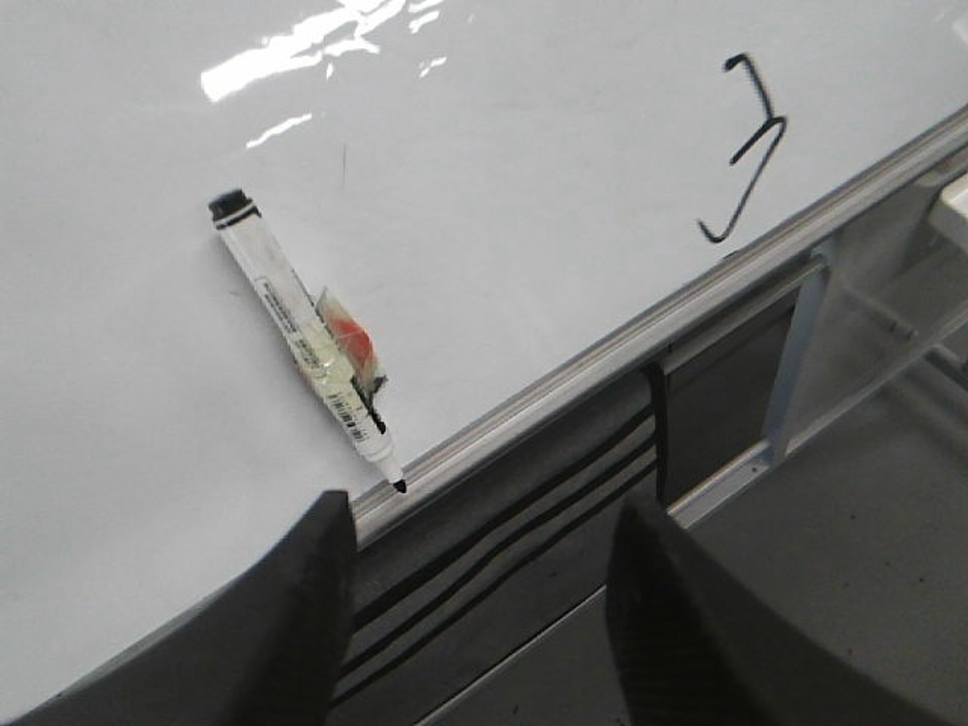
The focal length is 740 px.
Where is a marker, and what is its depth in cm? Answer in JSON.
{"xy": [327, 369], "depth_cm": 27.8}
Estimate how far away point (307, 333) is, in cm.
27.1
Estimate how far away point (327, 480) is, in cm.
31.6
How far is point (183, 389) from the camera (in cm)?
28.4
